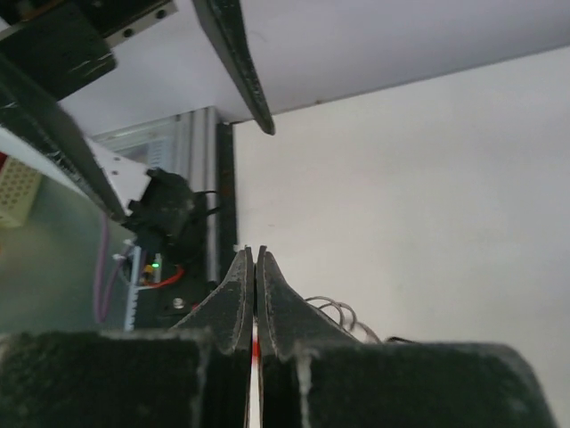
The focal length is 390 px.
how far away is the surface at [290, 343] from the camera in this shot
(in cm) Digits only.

6.6

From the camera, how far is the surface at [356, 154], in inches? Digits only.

23.8

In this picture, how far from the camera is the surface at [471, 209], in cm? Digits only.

51.7

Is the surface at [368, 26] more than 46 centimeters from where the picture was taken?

Yep

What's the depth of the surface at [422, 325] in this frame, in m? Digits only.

0.448

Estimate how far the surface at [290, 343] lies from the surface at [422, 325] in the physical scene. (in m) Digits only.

0.426

